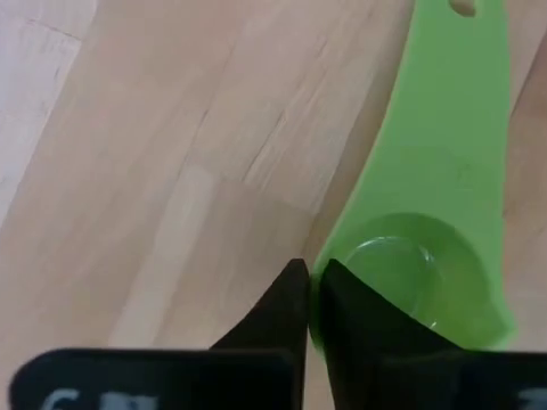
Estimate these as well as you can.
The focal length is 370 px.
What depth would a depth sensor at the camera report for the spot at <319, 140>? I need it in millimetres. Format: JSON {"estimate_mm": 142}
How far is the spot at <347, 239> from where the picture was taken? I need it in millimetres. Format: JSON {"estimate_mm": 126}
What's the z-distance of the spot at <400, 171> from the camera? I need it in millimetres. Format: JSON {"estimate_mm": 123}
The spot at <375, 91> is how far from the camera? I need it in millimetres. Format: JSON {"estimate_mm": 143}
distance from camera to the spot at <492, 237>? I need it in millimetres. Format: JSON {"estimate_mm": 118}
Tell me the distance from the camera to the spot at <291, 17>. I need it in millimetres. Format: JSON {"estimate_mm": 142}
